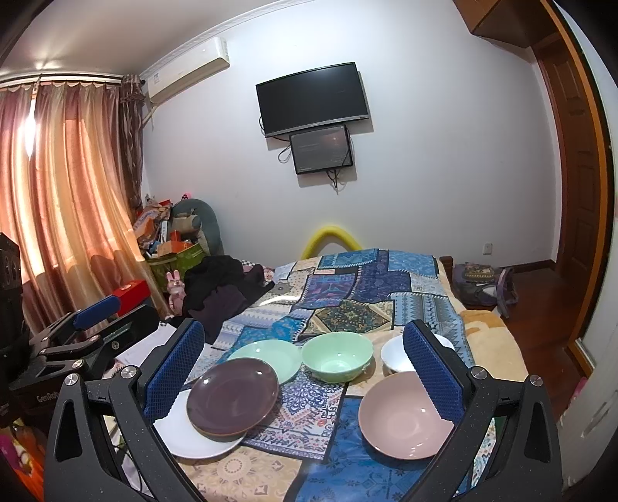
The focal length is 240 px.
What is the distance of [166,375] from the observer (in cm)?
7.4

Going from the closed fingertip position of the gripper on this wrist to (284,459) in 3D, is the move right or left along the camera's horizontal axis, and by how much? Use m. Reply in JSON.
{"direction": "left", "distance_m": 0.028}

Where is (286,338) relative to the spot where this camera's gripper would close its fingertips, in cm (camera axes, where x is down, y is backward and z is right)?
(18.9, -49.9, -4.4)

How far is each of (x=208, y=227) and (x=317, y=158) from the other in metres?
0.998

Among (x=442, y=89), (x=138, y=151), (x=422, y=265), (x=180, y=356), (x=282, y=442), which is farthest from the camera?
(x=138, y=151)

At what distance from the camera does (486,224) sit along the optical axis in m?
1.421

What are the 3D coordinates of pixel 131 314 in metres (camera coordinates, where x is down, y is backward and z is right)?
(0.036, -0.115, -0.104)

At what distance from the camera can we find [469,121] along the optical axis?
119.1 centimetres

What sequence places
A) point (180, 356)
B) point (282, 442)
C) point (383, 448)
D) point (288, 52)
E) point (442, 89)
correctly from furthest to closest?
1. point (288, 52)
2. point (442, 89)
3. point (282, 442)
4. point (383, 448)
5. point (180, 356)

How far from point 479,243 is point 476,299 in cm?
50.3

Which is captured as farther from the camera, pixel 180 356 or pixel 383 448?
pixel 383 448

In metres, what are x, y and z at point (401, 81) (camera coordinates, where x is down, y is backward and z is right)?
(-1.216, -1.223, 0.689)

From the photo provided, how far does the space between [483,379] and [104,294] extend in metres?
1.996

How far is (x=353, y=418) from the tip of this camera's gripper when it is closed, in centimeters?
29.4

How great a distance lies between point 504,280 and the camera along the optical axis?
110.7 centimetres

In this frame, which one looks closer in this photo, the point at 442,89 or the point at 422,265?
the point at 422,265

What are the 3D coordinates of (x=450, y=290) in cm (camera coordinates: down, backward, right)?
(12.0, -72.1, 52.5)

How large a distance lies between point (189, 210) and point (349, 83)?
1.553 meters

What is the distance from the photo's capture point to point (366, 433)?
0.796 ft

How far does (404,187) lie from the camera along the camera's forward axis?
1.503 metres

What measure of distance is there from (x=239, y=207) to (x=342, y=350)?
159.0 cm

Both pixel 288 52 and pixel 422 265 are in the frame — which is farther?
pixel 288 52

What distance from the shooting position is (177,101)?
1624 mm

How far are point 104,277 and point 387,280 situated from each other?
73.95 inches

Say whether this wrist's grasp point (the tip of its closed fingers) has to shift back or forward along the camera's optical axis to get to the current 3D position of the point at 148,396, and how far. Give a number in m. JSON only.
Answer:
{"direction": "back", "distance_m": 0.068}

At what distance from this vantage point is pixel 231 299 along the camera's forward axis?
35.37 inches

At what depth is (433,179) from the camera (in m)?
1.426
